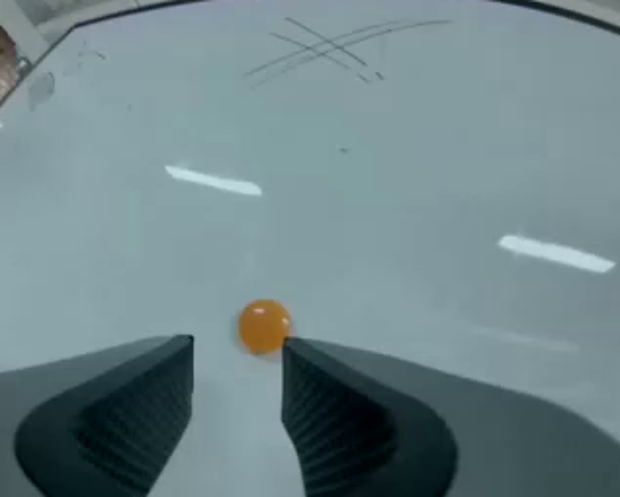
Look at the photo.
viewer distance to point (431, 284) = 0.169 metres
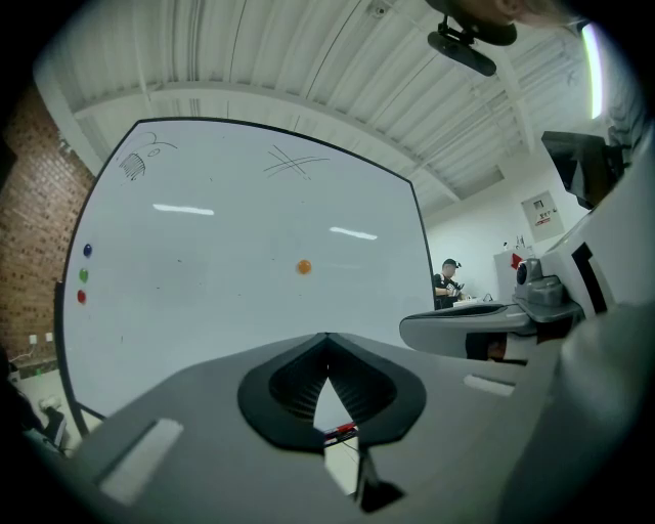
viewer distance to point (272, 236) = 0.350 metres
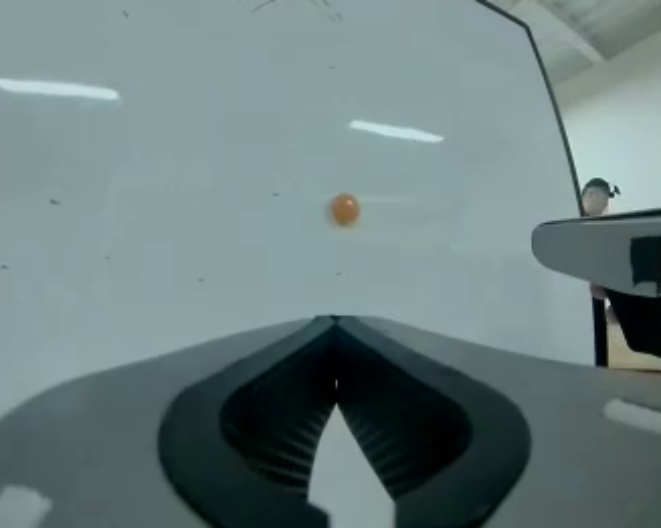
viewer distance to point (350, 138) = 0.305 metres
